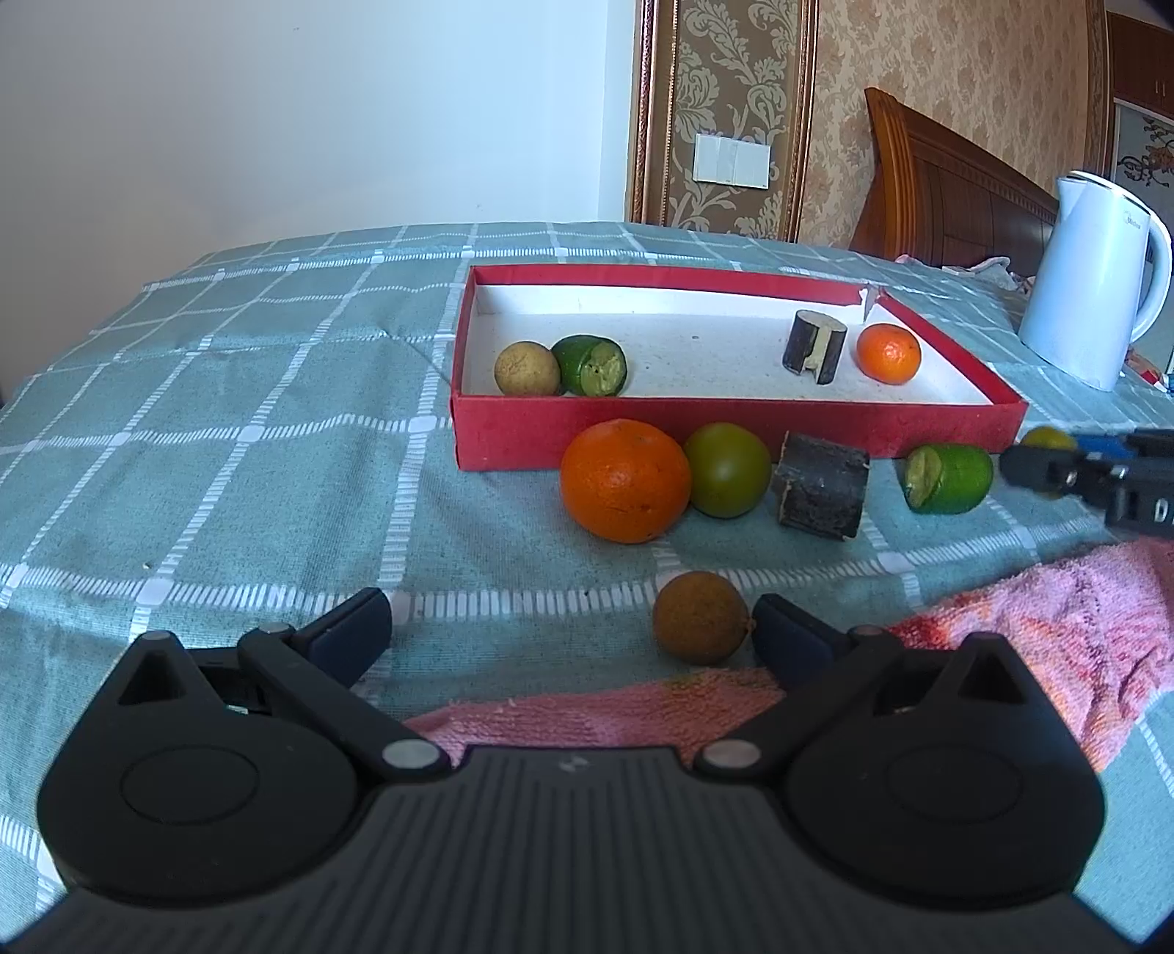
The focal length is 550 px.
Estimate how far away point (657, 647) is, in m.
0.15
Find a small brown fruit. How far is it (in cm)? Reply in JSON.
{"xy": [523, 369], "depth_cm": 24.0}
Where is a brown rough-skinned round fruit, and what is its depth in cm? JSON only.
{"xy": [698, 614], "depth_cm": 13.4}
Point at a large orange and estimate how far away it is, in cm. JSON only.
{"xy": [625, 481], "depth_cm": 16.7}
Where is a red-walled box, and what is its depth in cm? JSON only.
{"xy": [703, 336], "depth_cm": 33.5}
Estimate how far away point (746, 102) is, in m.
0.79
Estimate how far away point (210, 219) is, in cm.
65.7
